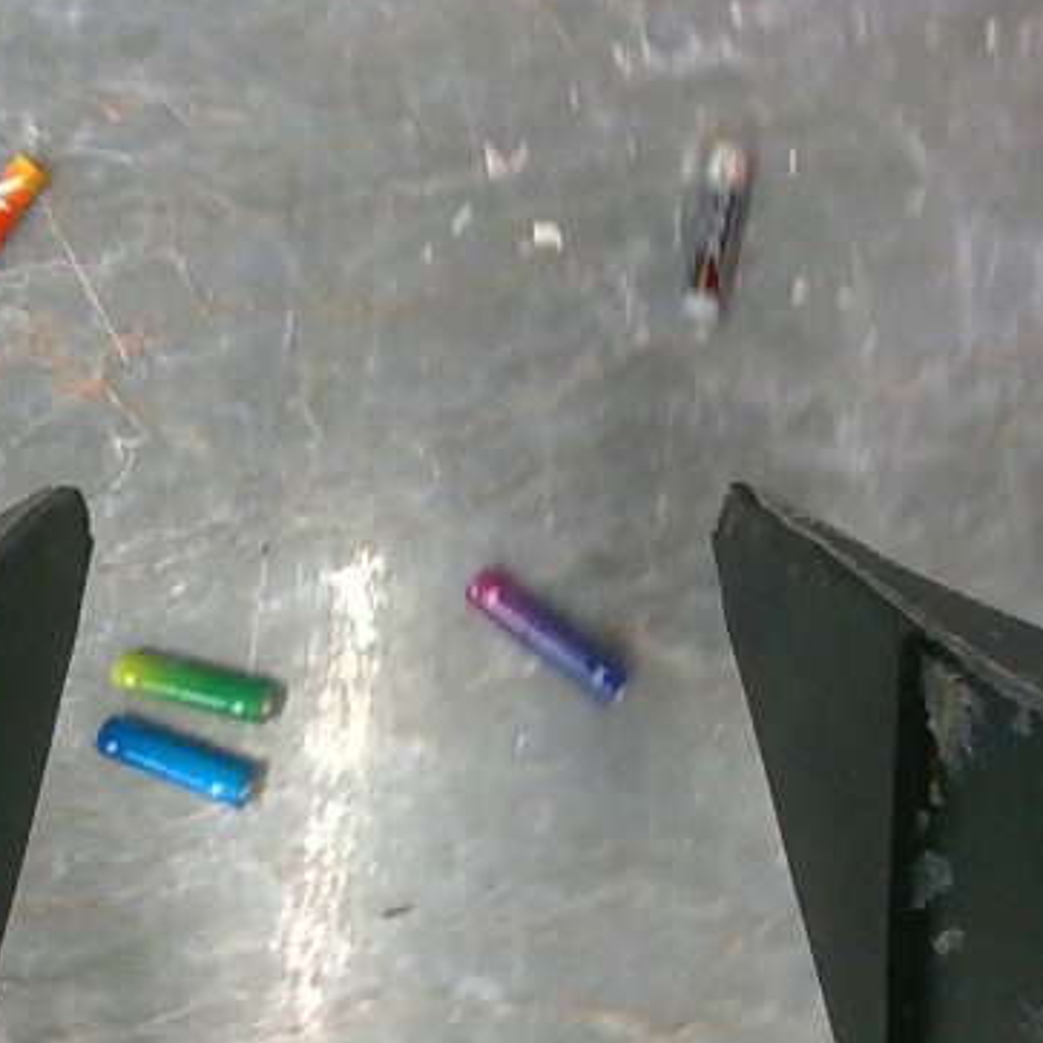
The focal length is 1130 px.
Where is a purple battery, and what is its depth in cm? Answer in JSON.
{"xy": [492, 593], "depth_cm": 27.4}
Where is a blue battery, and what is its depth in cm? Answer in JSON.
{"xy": [127, 739], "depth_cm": 28.9}
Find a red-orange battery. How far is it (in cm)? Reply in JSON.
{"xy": [12, 191], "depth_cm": 32.5}
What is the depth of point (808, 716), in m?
0.12
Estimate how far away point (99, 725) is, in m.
0.30
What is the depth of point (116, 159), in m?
0.33
